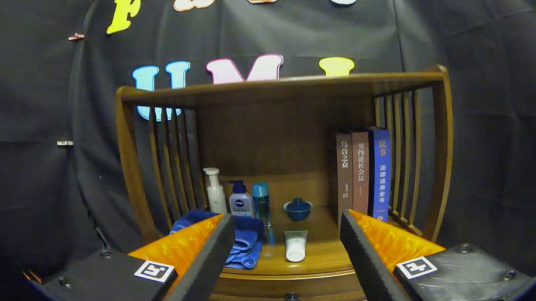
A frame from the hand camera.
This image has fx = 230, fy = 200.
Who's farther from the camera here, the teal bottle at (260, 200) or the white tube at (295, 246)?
teal bottle
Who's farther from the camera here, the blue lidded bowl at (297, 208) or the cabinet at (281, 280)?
blue lidded bowl
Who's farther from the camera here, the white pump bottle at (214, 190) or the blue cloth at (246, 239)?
white pump bottle
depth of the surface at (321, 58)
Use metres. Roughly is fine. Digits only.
1.00
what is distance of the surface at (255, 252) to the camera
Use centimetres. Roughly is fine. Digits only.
44
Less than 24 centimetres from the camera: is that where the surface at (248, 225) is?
no
